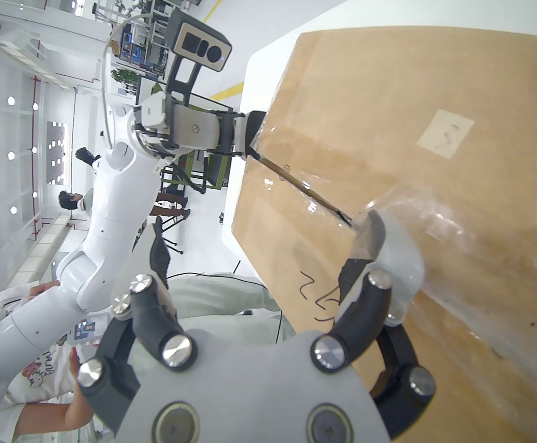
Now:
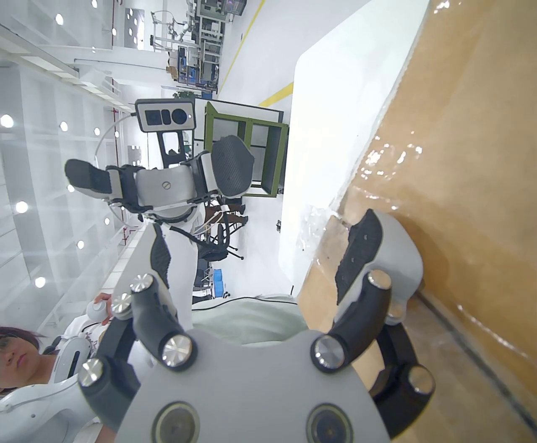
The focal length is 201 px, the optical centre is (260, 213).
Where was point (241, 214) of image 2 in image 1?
[183, 206]
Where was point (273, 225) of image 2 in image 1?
[215, 218]
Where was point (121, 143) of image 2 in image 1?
[40, 118]
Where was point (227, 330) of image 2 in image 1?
hidden
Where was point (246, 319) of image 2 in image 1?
[187, 295]
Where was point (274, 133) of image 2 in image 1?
hidden
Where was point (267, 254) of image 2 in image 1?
[208, 248]
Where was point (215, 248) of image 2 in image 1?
hidden
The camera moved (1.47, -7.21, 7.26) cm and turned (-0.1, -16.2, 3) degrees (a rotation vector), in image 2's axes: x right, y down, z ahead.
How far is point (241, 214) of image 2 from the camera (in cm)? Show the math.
Same point in image 1: (183, 206)
Lens distortion: small
Without the rotation = (183, 206) rotated by (0.1, 16.2, -3) degrees = (243, 208)
Parallax in y = 208 - 214 = -6 px, too small to triangulate
Depth by eye ≈ 338.4 cm
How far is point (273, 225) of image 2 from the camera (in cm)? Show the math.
Same point in image 1: (215, 218)
Lens distortion: small
Without the rotation = (215, 218) rotated by (0.1, 16.2, -3) degrees = (273, 218)
Parallax in y = 218 - 225 = -7 px, too small to triangulate
Depth by eye ≈ 226.6 cm
